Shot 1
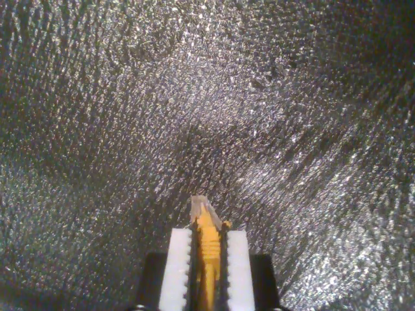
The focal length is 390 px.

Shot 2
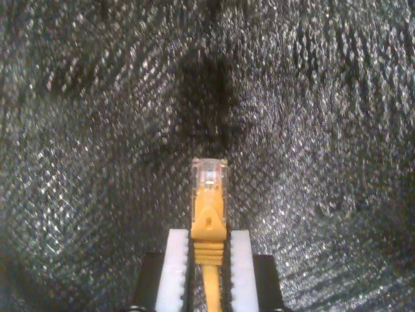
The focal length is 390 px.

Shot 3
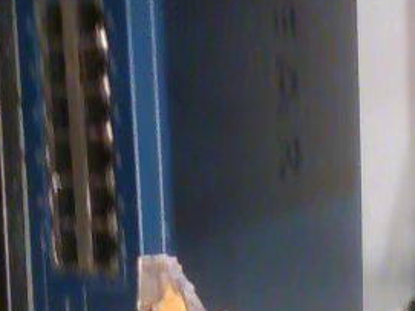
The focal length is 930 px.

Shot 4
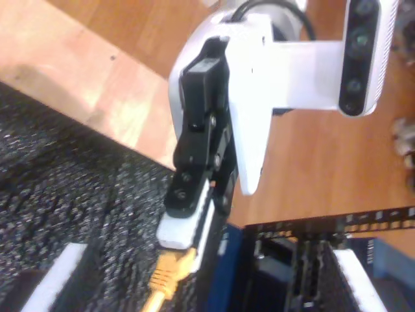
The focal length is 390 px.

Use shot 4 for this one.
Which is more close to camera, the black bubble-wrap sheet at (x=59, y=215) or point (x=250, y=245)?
black bubble-wrap sheet at (x=59, y=215)
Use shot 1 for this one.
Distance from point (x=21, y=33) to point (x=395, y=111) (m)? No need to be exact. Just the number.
0.35
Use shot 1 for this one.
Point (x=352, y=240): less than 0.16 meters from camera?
no
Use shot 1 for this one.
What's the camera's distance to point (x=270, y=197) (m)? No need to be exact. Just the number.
0.35
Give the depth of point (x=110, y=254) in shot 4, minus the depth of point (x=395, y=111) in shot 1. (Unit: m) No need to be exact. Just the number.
0.16
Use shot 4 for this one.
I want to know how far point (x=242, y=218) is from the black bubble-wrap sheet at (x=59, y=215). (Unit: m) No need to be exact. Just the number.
1.60
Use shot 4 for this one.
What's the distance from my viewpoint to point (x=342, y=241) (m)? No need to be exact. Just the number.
0.56
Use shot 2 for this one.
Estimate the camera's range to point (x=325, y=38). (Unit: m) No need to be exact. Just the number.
0.37
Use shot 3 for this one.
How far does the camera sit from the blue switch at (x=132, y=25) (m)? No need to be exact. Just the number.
0.28
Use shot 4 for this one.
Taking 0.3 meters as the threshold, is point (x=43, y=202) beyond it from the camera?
yes
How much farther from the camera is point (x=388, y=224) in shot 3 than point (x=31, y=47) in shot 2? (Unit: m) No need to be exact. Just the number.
0.33
